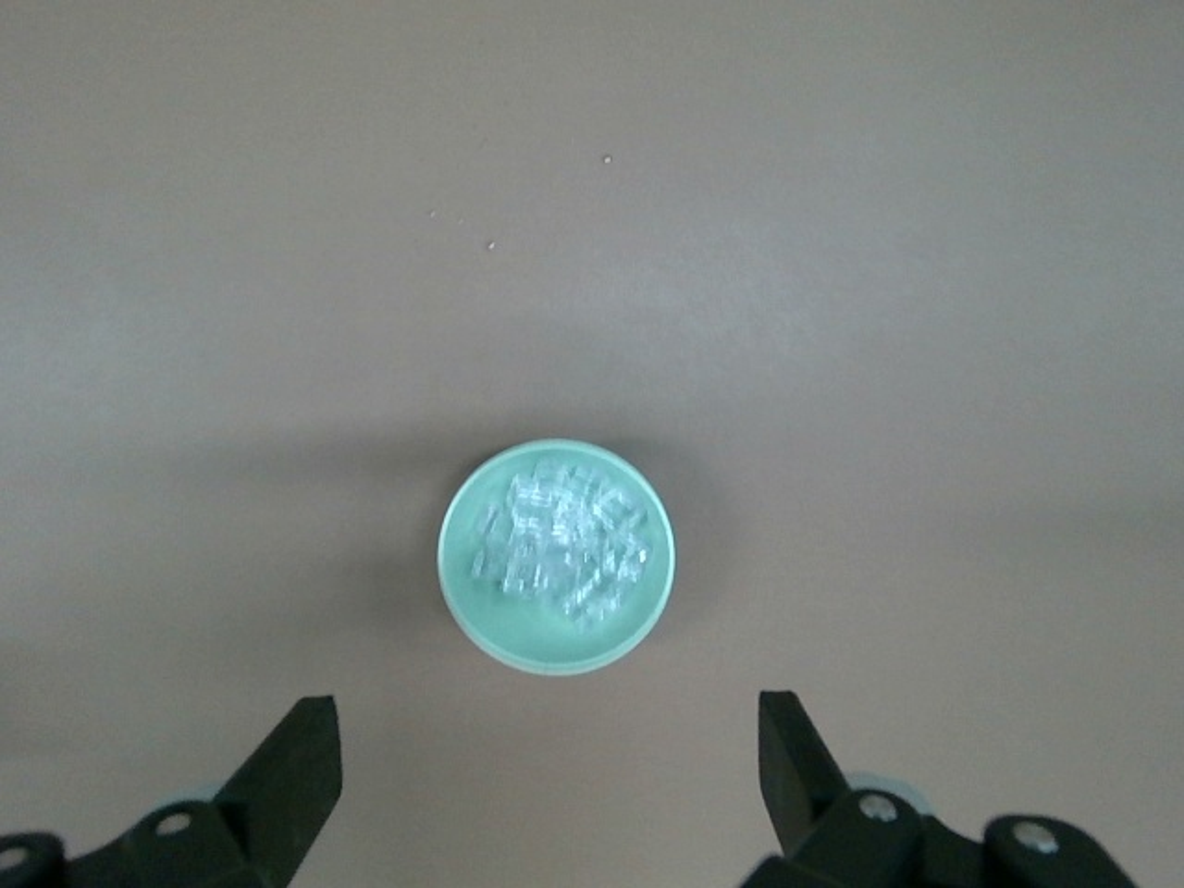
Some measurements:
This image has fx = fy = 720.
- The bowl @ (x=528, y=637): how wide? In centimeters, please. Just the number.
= 13.5
